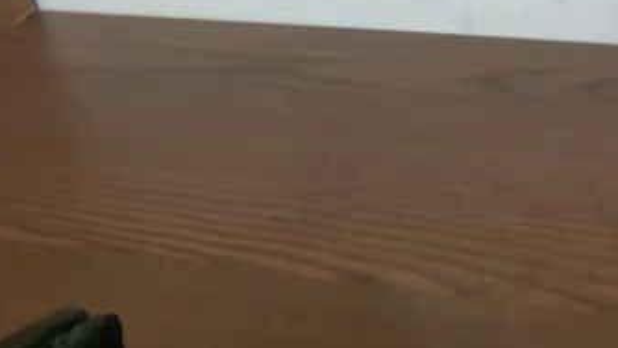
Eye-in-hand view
[INFO] measured distance the surface at (311,224) to the surface at (213,287): 6.9 centimetres
[INFO] further back: the surface at (311,224) or the surface at (200,126): the surface at (200,126)
[INFO] the surface at (213,287) range from camera: 34.1 centimetres
[INFO] lens-to-surface at (50,298) distance: 34.8 centimetres
[INFO] the surface at (346,291)/the surface at (415,130) closer to camera: the surface at (346,291)
[INFO] Euclidean distance the surface at (337,173) to the surface at (346,291): 11.0 centimetres
[INFO] the surface at (337,173) camera distance: 41.7 centimetres
